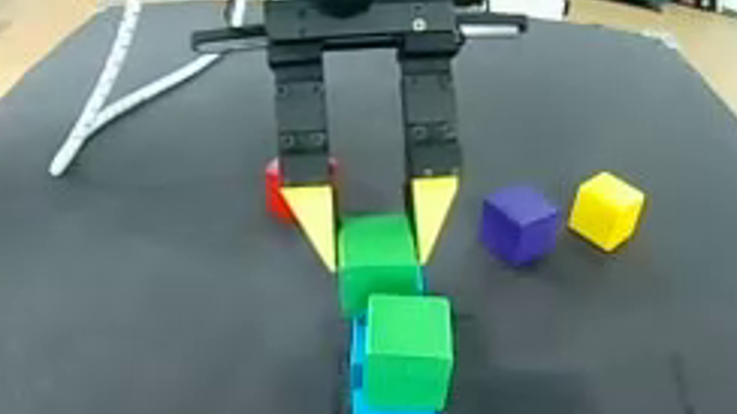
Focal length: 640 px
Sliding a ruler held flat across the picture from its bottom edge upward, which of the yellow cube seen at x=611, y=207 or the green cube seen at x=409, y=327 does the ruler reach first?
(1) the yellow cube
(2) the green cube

(2) the green cube

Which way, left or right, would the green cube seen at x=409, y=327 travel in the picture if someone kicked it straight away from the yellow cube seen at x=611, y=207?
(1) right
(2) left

(2) left

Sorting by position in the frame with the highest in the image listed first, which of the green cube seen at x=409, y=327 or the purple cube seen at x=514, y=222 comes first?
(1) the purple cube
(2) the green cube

(1) the purple cube

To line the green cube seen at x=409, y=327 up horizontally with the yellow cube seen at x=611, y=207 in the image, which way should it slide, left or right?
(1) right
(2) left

(1) right

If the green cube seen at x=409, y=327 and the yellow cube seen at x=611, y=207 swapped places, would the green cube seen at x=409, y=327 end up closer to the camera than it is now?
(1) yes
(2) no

(2) no

